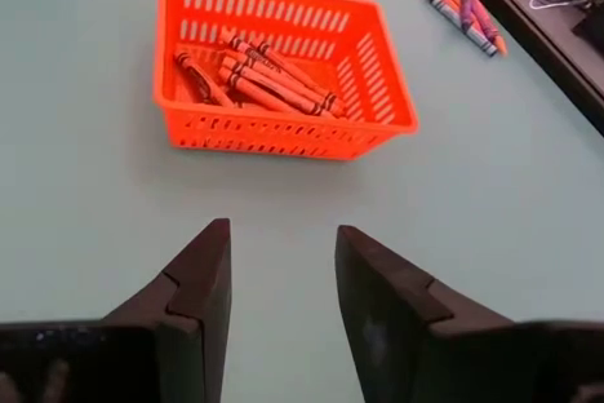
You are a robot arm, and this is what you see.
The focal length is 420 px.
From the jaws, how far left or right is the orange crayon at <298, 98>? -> right by 23 millimeters
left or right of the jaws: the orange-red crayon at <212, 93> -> left
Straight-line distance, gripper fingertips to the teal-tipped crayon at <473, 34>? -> 377 millimeters
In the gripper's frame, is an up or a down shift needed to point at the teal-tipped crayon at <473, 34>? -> up
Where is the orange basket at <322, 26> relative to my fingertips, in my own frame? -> right by 42 millimeters, up by 47 millimeters and forward by 220 millimeters
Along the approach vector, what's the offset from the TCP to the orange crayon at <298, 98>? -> 181 millimeters
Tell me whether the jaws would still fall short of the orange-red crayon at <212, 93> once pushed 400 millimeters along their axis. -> no
